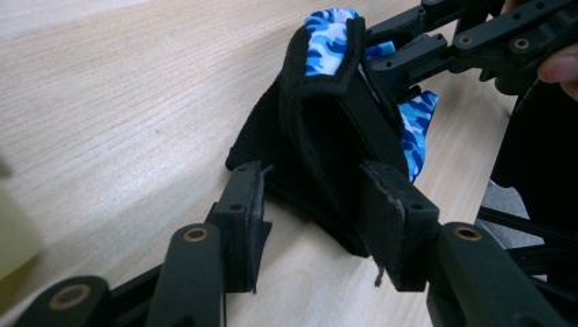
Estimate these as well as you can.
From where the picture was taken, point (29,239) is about 79 mm away.
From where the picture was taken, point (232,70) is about 134 mm away.
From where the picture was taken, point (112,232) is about 89 mm away.
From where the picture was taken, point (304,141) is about 89 mm away.
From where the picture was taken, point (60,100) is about 96 mm away.
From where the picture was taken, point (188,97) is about 118 mm away.
